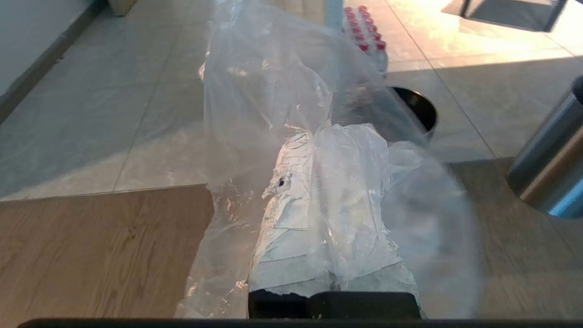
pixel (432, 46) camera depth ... 148 cm
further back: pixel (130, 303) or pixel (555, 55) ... pixel (555, 55)
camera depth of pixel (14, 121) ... 126 cm
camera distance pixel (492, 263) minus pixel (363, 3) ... -109 cm
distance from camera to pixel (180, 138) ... 113 cm
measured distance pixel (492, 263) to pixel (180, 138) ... 103 cm
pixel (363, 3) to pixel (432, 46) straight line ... 60 cm
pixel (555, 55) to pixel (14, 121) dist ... 234 cm
